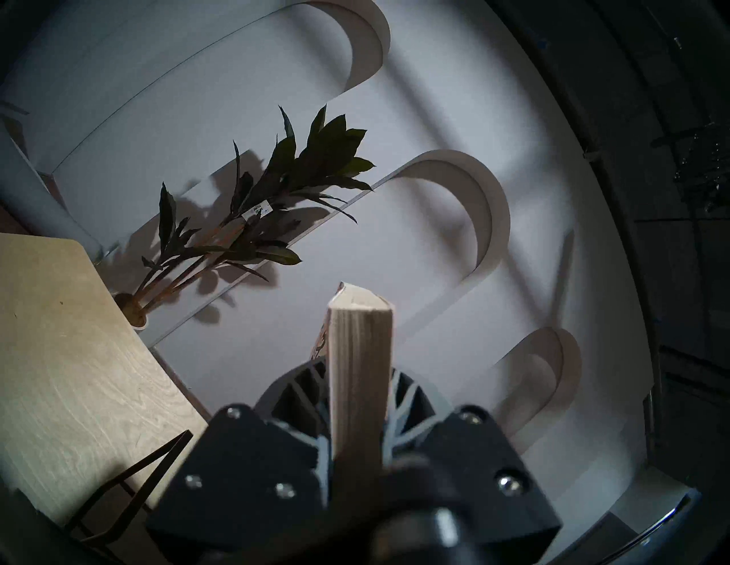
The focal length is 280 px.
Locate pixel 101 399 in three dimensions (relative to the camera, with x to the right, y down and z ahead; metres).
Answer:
(-0.301, 0.140, 0.264)

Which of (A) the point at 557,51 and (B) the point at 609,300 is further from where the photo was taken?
(B) the point at 609,300

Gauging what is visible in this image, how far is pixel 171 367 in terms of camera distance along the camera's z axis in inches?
58.98

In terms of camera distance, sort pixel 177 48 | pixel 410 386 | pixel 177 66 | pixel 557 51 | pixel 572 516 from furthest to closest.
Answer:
pixel 572 516 → pixel 557 51 → pixel 177 66 → pixel 177 48 → pixel 410 386

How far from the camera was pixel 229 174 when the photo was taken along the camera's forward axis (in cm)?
129.2

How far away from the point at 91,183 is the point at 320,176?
4.603 feet

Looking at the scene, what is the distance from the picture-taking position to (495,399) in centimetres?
189.4

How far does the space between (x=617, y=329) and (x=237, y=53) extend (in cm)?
324.9

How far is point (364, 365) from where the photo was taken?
78 mm

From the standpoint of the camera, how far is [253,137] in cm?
131.8

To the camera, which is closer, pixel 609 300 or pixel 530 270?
pixel 530 270

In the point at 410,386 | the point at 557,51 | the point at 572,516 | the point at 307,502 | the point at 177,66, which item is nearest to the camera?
the point at 307,502

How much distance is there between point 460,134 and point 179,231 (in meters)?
1.527

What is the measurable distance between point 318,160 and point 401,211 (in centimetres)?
71.8

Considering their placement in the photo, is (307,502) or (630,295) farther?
(630,295)

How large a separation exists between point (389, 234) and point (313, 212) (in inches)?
19.92

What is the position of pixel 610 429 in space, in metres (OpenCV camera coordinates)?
(2.218, 1.318, 1.947)

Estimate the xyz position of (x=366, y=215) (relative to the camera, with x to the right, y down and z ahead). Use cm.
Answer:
(4.3, -38.4, 163.2)

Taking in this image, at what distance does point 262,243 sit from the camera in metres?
1.294

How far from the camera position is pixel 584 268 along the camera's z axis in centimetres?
172.9

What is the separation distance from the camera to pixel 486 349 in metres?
1.624

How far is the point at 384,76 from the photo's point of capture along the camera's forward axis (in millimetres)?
1384

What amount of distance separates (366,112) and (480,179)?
81.5cm
